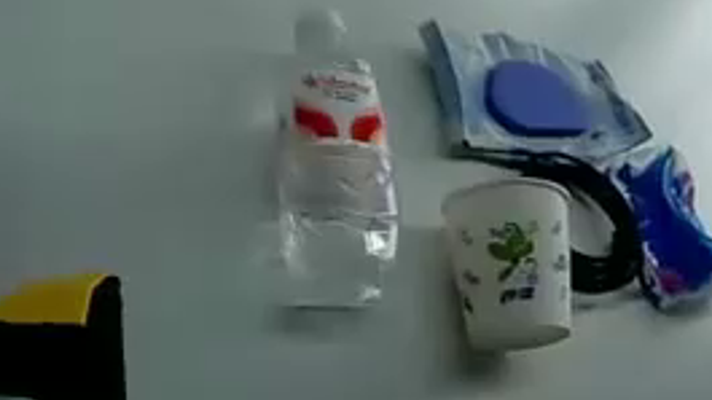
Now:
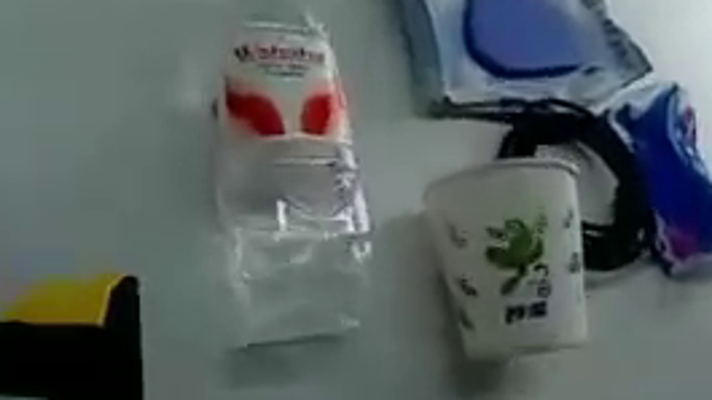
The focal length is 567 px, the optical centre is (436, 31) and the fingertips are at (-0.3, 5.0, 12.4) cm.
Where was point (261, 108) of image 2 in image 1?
[321, 119]
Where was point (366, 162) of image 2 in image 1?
[398, 173]
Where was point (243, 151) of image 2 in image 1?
[302, 151]
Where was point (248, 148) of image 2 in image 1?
[307, 149]
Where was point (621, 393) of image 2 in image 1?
[607, 397]
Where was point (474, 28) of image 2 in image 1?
[494, 93]
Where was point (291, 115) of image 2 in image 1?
[344, 125]
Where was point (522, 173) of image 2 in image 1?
[520, 188]
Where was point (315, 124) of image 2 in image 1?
[362, 134]
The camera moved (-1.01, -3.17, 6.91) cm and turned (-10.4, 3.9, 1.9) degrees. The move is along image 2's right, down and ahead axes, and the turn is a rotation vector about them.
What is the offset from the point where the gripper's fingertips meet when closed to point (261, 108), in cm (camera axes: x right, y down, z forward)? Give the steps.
In image 1: (321, 119)
Lens distortion: small
Without the rotation = (321, 119) rotated by (10.4, -3.9, -1.9) degrees = (283, 20)
Shift in y = 20 − 108 = -88 px
Pixels from centre = 20 − 31 = -11 px
Depth = (focal length × move down − pixels from centre × move ahead) / shift = (567 × (-3.17) − (-11) × 6.91) / (-88) = (-1797.39 − (-76.01)) / (-88) = -1721.38 / (-88) = 19.6 cm
Right of the camera ≈ -6.3 cm
Down from the camera ≈ 2.8 cm
Offset = (right, down, depth) − fingertips = (-6.3, 2.8, 19.6) − (-0.3, 5.0, 12.4) = (-6.0, -2.2, 7.2) cm
Would the fingertips close on that exact spot? no
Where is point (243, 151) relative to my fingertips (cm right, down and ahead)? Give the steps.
In image 1: (302, 151)
Lens distortion: small
Without the rotation = (302, 151) rotated by (10.4, -3.9, -1.9) degrees = (266, 52)
Shift in y = 52 − 151 = -99 px
Pixels from centre = 52 − 31 = 21 px
Depth = (focal length × move down − pixels from centre × move ahead) / shift = (567 × (-3.17) − 21 × 6.91) / (-99) = (-1797.39 − 145.11) / (-99) = -1942.5 / (-99) = 19.6 cm
Right of the camera ≈ -7.1 cm
Down from the camera ≈ 4.4 cm
Offset = (right, down, depth) − fingertips = (-7.1, 4.4, 19.6) − (-0.3, 5.0, 12.4) = (-6.8, -0.6, 7.2) cm
Would the fingertips close on that exact spot? no
